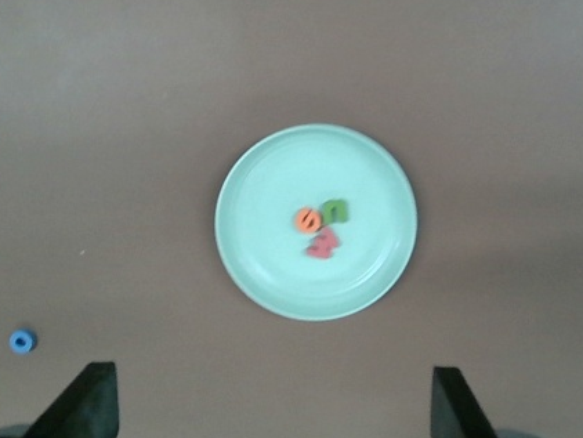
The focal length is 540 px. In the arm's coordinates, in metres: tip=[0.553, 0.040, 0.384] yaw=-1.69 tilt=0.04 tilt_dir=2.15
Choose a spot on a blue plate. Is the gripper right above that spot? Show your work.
Blue plate: at (315, 163)
Where the gripper would land: (311, 188)
Gap right in the picture: about 0.004 m
Gap up in the picture: about 0.025 m
Picture right, in the arm's axes = (cos(yaw), sin(yaw)) = (cos(-1.69), sin(-1.69)) = (-0.119, -0.993)
Picture up, in the arm's axes = (-sin(yaw), cos(yaw)) = (0.993, -0.119)
Move = gap right * picture right + gap up * picture up = 0.004 * (-0.119, -0.993) + 0.025 * (0.993, -0.119) = (0.024, -0.007) m
New position = tip + move = (0.553, 0.040) + (0.024, -0.007) = (0.577, 0.033) m
Length of the move = sqrt(0.024^2 + (-0.007)^2) = 0.025 m
Lined up (within 0.02 m)? 0.025 >= 0.02, so no
